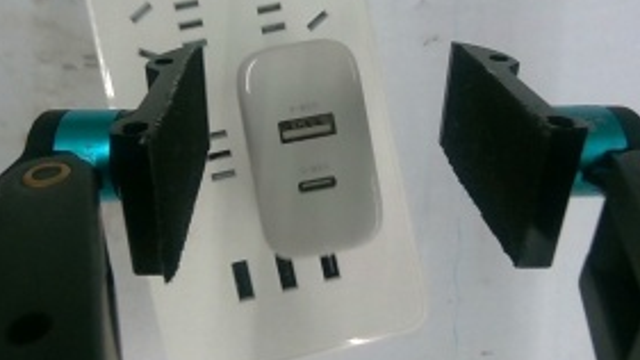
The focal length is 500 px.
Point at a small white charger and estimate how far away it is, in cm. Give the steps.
Location: (310, 146)
Endpoints: (292, 45), (328, 251)
Span in the image = sqrt((328 - 292)^2 + (251 - 45)^2) = 209 px
Real span ≈ 6.7 cm
Distance = focal length * real span / span in the image = 500 * 6.7 / 209 = 16.0 cm
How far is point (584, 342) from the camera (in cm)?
19.4
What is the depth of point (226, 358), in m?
0.156
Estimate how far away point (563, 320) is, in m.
0.194
